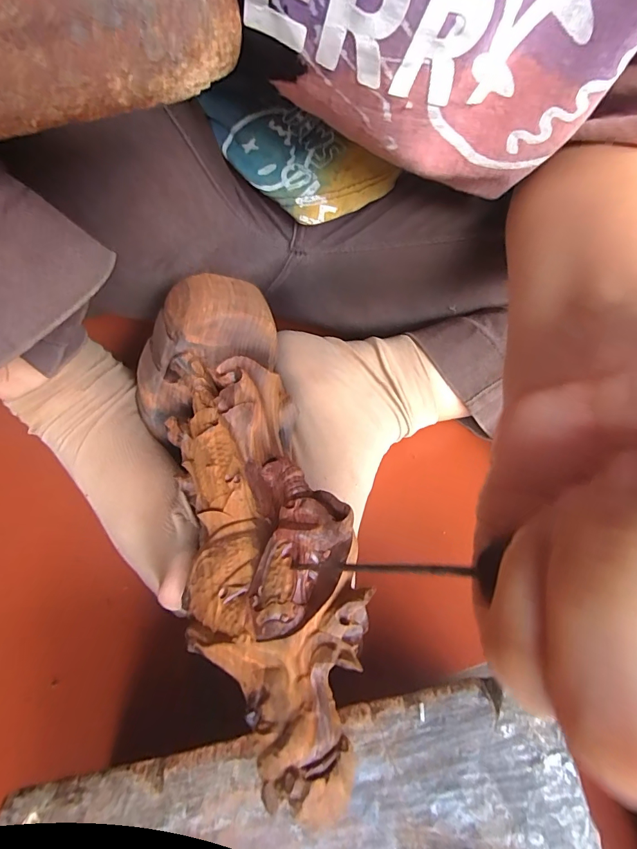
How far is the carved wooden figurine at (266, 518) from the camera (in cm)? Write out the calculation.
Edge pixels: (206, 274), (320, 826)
Physical size ≈ 26.6 cm
Size in the image = √((320 − 206)² + (826 − 274)²) = 564 px
Focal length ≈ 400 px
Distance = focal length × physical size / size in the image = 400 × 26.6 / 564 = 18.9 cm
